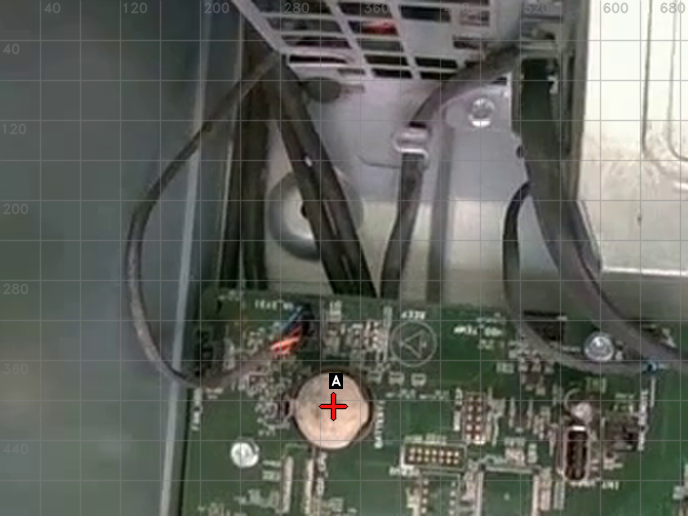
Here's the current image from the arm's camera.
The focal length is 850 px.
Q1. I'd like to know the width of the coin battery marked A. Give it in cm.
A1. 2.2 cm.

